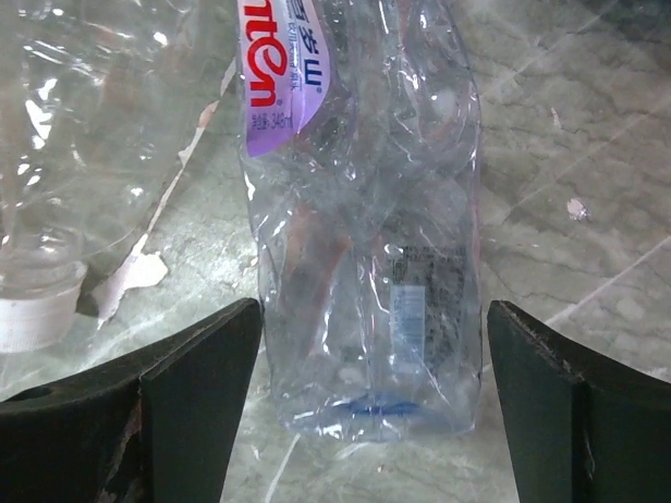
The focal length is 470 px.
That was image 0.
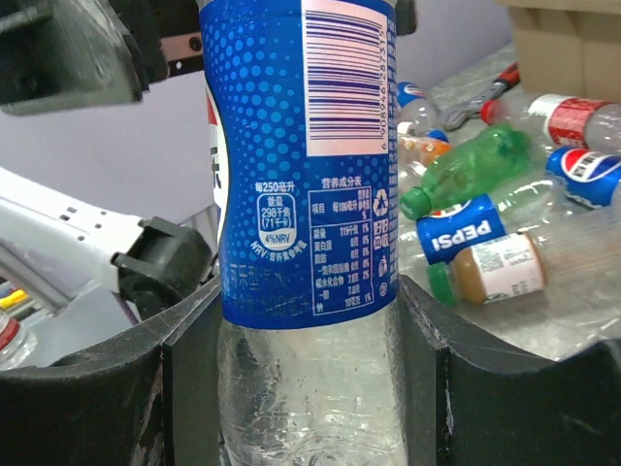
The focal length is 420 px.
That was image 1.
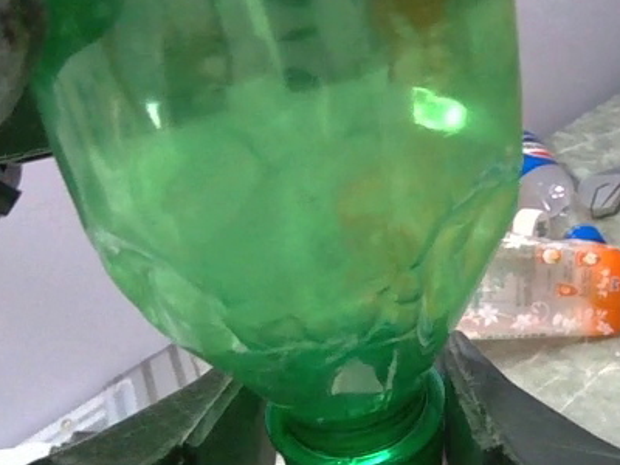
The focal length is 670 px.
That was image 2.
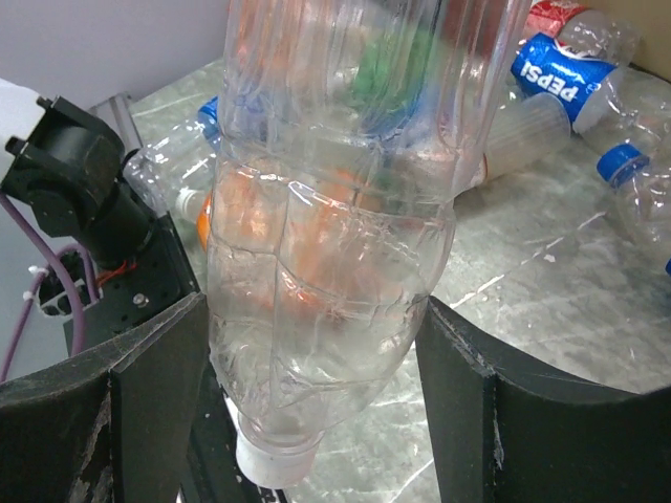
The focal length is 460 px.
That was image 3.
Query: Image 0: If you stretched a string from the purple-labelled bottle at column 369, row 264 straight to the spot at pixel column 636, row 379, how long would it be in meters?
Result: ~0.089 m
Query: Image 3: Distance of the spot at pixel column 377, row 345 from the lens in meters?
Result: ~0.122 m
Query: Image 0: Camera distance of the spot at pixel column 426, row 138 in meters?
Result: ~0.145 m
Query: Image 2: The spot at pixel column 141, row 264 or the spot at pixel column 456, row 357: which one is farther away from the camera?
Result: the spot at pixel column 456, row 357
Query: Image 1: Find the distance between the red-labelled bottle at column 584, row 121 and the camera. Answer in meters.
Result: ~0.405 m
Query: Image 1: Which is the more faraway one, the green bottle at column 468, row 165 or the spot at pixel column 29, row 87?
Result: the green bottle at column 468, row 165
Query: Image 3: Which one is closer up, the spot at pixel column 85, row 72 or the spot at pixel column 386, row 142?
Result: the spot at pixel column 386, row 142
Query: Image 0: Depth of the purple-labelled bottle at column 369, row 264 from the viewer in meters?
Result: ~0.153 m
